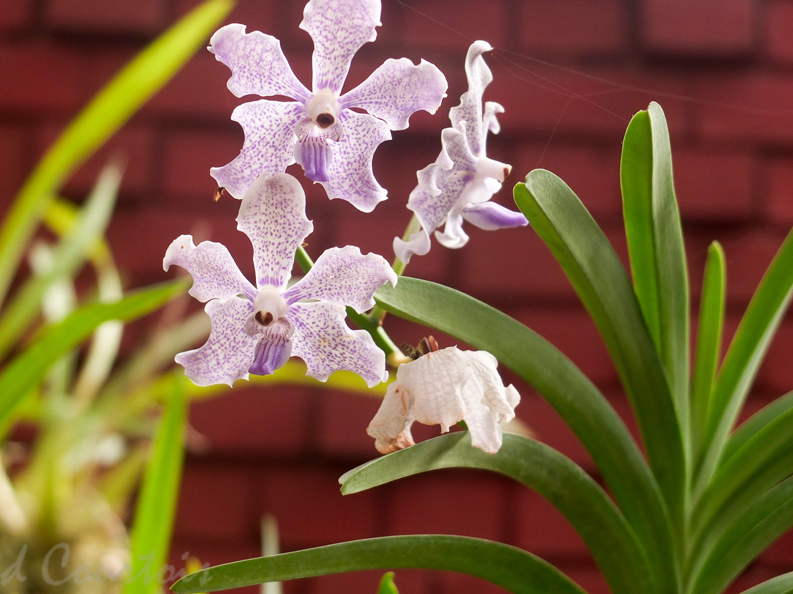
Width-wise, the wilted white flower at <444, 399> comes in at 3.6 cm.
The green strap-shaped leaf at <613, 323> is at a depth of 28.2 cm.
